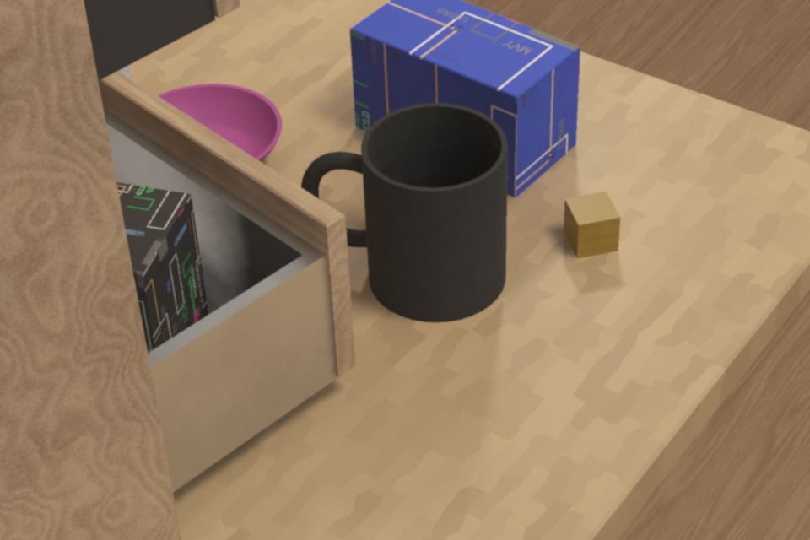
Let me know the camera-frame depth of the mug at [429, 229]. Approx. 0.875 metres
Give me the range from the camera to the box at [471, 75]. Approx. 0.967 metres
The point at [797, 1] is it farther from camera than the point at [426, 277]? Yep
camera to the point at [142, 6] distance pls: Approx. 0.652 metres
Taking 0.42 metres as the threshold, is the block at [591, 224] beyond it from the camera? Yep
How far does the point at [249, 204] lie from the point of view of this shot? Approx. 0.842 metres
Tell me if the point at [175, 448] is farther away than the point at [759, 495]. Nope
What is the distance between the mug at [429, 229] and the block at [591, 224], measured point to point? Approx. 0.113 metres
